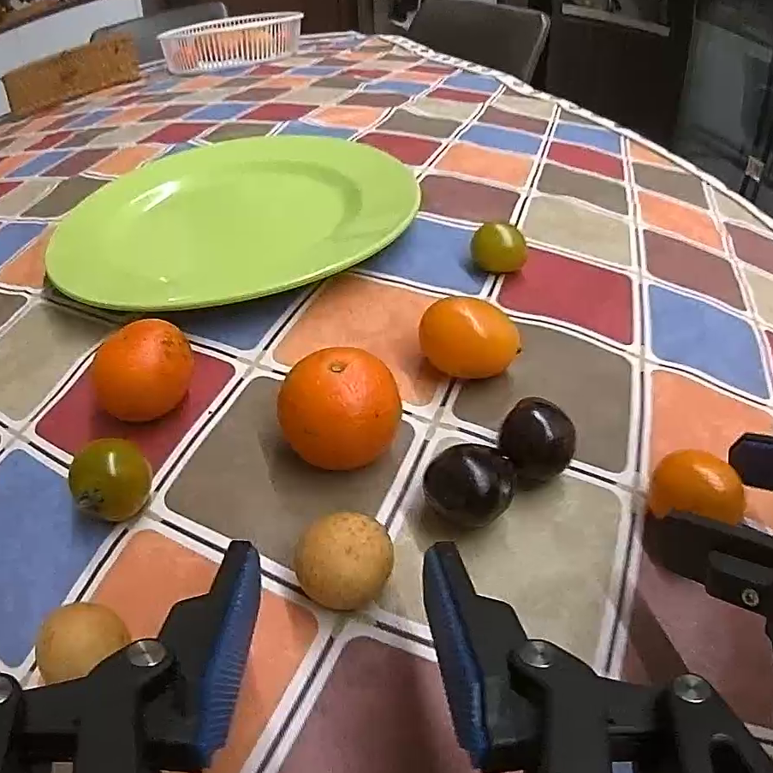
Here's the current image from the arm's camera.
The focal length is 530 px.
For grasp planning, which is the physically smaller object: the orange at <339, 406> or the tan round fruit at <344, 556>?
The tan round fruit.
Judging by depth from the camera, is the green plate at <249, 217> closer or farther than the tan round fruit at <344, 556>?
Farther.
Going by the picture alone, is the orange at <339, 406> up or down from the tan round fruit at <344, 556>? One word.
Up.
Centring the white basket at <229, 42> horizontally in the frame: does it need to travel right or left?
Right.
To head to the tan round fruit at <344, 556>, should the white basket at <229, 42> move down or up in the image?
Down.
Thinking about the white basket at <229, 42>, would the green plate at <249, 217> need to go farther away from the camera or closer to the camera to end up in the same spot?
Farther.
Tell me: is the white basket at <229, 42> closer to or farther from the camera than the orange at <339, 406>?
Farther.
